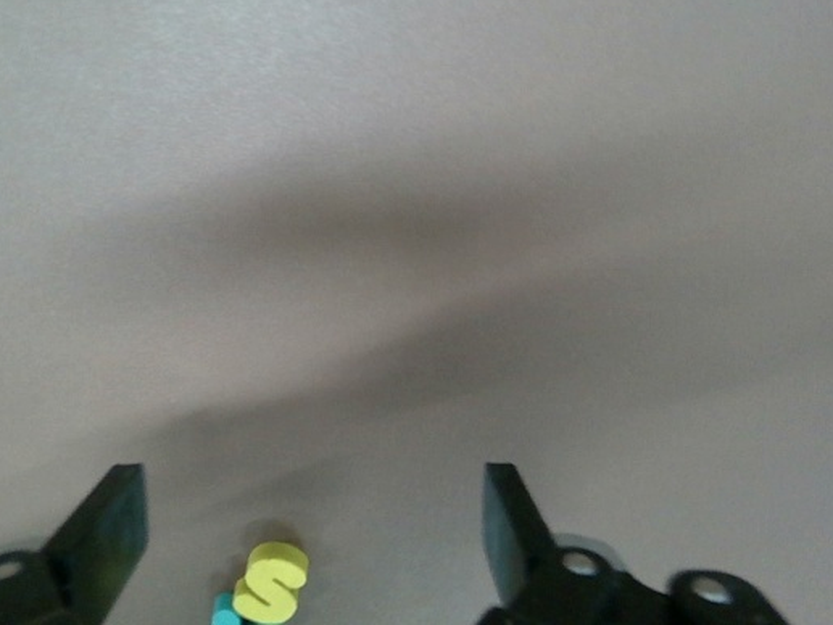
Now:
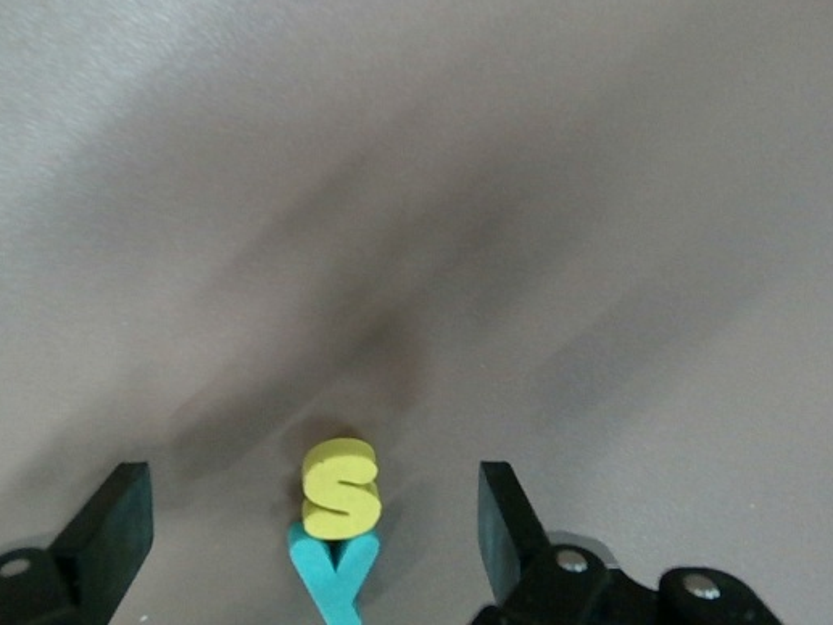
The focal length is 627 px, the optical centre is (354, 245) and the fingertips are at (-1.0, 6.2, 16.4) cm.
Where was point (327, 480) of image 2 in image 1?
[265, 574]
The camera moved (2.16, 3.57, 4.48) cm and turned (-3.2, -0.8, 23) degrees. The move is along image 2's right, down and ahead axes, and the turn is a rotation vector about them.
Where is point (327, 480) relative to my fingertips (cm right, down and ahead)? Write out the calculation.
Match in image 1: (265, 574)
Lens distortion: small
With the camera's turn undone = (265, 574) rotated by (3.2, 0.8, -23) degrees = (401, 538)
Disparity in x = 401 - 327 = 74 px
Pixels from centre = 401 - 354 = 47 px
Depth = (focal length * move right - pixels from centre * move ahead) / disparity = (627 * 2.16 - 47 * 4.48) / 74 = (1354.32 - 210.56) / 74 = 1143.76 / 74 = 15.5 cm
Right of the camera = (x - centre x) * depth / focal length = (327 - 354) * 15.5 / 627 = -0.7 cm
Down from the camera = (y - centre y) * depth / focal length = (480 - 245) * 15.5 / 627 = 5.8 cm
From the fingertips = (right, down, depth) - fingertips = (-0.7, 5.8, 15.5) - (-1.0, 6.2, 16.4) = (0.3, -0.4, -0.9) cm
Between the fingers? yes
